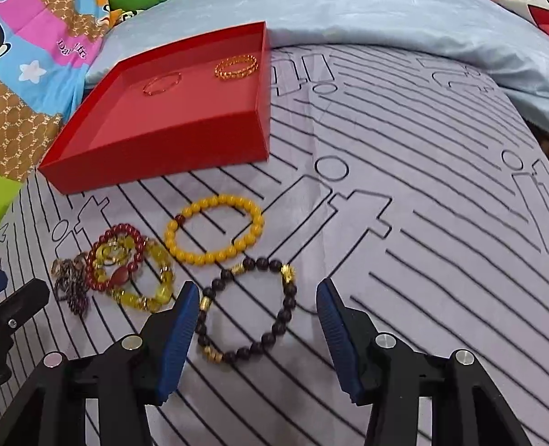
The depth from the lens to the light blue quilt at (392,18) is 317 mm.
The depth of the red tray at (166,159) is 216 mm.
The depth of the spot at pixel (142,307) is 169 mm.
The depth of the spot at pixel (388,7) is 352 mm.
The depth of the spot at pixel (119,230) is 203 mm.
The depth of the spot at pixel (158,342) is 79 mm.
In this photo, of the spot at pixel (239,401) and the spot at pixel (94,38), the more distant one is the spot at pixel (94,38).
